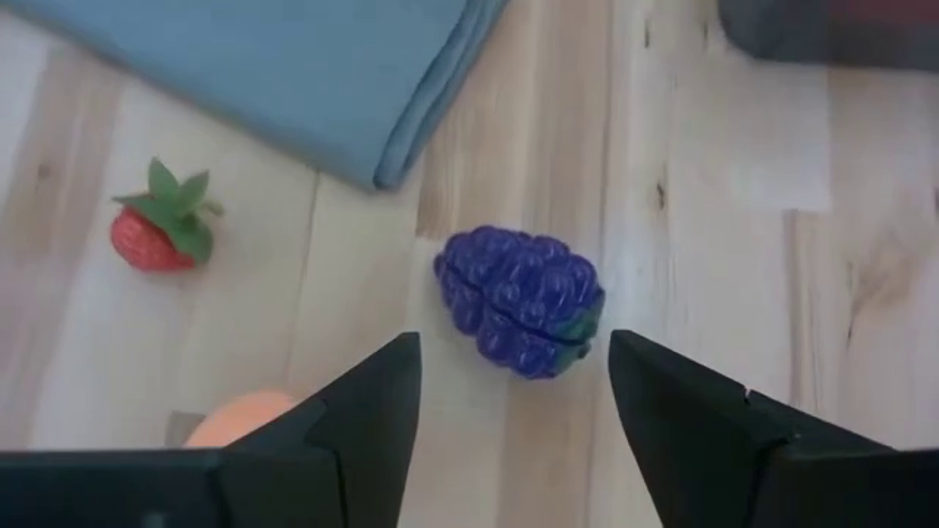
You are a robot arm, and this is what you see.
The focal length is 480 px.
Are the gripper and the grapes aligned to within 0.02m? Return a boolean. True
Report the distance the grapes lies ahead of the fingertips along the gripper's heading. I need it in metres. Approx. 0.041m
